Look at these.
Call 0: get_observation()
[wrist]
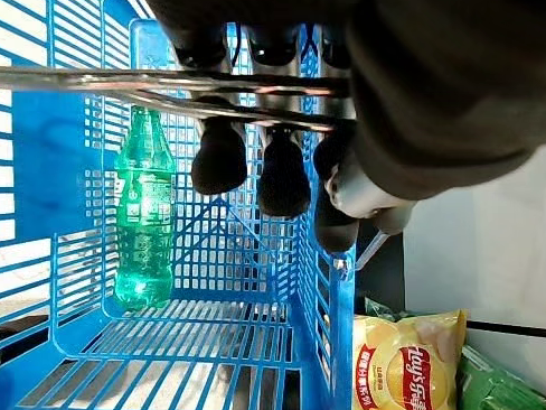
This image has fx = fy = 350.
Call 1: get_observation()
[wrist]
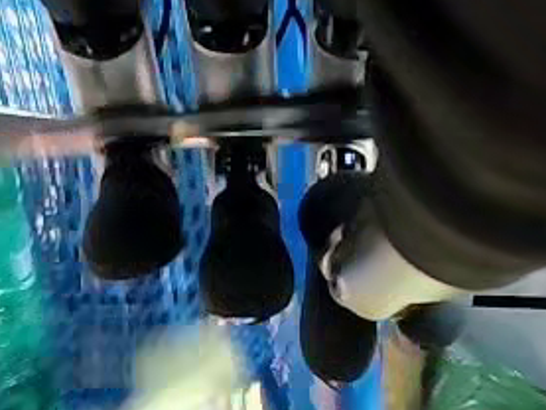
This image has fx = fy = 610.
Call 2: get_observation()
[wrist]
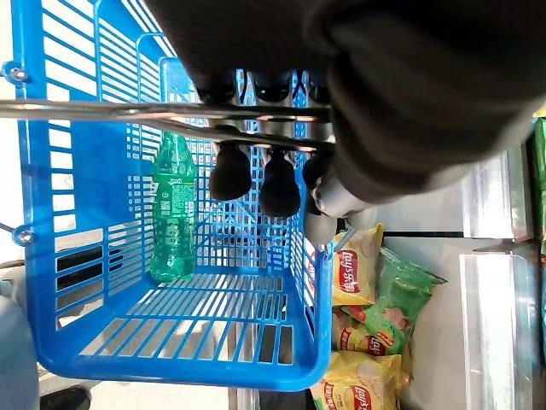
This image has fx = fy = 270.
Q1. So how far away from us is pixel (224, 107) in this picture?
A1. about 0.105 m

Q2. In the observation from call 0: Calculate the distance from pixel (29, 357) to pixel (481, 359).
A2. about 0.514 m

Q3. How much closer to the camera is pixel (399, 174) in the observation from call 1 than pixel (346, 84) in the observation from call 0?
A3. 0.033 m

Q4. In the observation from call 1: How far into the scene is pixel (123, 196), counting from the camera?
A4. about 0.126 m

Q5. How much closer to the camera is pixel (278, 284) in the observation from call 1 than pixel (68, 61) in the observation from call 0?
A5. 0.187 m

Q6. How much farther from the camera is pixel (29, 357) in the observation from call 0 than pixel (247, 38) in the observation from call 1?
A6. 0.134 m

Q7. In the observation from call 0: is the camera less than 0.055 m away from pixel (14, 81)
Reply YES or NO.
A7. NO

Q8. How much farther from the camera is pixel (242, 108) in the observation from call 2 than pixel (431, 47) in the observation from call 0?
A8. 0.053 m

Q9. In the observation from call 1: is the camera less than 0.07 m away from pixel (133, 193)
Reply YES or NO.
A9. NO

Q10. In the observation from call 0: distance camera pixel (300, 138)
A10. about 0.144 m

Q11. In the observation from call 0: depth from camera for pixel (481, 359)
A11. about 0.464 m

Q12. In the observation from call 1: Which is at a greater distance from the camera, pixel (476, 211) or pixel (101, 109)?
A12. pixel (101, 109)

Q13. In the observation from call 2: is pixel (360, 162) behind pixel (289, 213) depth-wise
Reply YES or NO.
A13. NO

